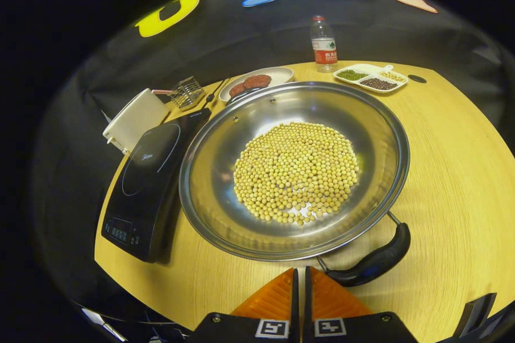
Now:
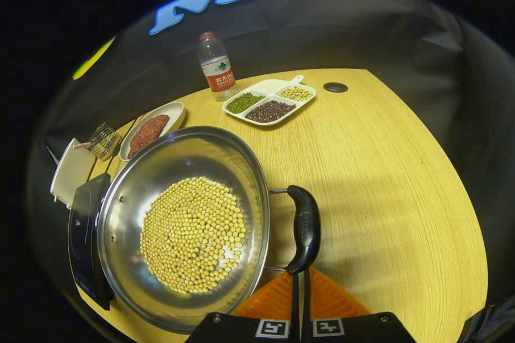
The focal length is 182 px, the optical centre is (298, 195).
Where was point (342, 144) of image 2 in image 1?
[436, 115]
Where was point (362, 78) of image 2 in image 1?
[433, 76]
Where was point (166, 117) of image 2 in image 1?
[268, 77]
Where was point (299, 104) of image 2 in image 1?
[400, 84]
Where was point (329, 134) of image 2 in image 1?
[426, 107]
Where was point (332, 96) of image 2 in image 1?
[417, 84]
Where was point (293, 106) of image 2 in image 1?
[395, 84]
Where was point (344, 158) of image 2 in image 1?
[440, 123]
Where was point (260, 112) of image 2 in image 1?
[371, 83]
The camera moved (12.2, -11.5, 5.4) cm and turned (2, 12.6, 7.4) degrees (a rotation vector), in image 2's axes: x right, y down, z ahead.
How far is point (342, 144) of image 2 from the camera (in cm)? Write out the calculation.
In image 1: (436, 115)
Lens distortion: too large to triangulate
Depth ≈ 25.0 cm
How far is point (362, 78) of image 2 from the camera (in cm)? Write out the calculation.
In image 1: (433, 76)
Lens distortion: too large to triangulate
Depth ≈ 35.9 cm
